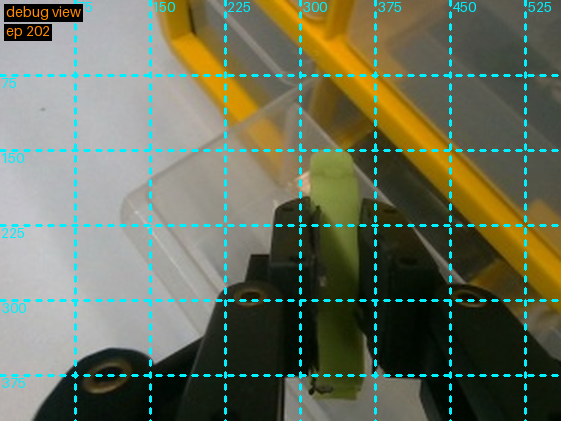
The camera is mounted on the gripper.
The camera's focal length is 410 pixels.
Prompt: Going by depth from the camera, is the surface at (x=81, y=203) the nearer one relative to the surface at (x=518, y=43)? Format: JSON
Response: {"value": false}

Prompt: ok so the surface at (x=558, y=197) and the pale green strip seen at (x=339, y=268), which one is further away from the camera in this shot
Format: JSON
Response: {"value": "surface at (x=558, y=197)"}

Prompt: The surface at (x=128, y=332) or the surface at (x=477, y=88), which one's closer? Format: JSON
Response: {"value": "surface at (x=477, y=88)"}

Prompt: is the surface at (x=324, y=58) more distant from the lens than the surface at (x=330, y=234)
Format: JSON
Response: {"value": true}

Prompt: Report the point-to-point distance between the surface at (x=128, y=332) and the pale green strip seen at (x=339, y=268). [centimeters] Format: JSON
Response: {"value_cm": 17.2}

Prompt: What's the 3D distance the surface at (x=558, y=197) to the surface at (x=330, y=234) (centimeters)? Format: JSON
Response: {"value_cm": 7.2}

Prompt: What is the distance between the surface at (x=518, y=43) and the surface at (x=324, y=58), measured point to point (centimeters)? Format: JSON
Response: {"value_cm": 7.3}

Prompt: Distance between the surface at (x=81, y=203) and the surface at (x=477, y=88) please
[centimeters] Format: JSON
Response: {"value_cm": 22.2}

